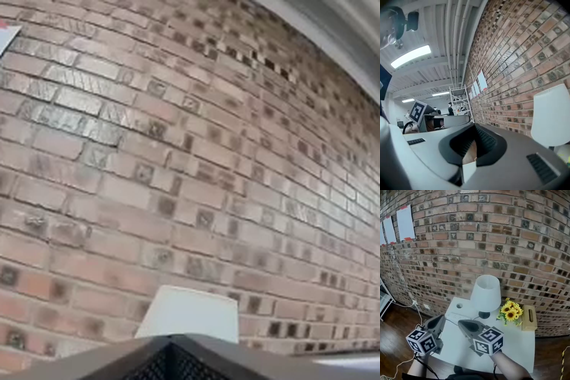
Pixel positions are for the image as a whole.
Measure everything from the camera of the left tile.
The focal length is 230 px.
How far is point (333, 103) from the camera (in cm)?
81.3
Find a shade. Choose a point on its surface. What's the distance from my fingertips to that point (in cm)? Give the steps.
Where the fingertips would meet: pixel (178, 326), depth ≈ 11.0 cm
Shade: pixel (190, 313), depth ≈ 33.6 cm
Ahead = object depth − fingertip depth = 33.6 − 11.0 = 22.6 cm
Right of the fingertips ≈ 3.5 cm
Down from the fingertips ≈ 8.8 cm
Distance = √(ahead² + right² + down²) = √(22.6² + 3.5² + 8.8²) = 24.5 cm
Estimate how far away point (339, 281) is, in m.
0.682
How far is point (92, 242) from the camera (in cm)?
46.9
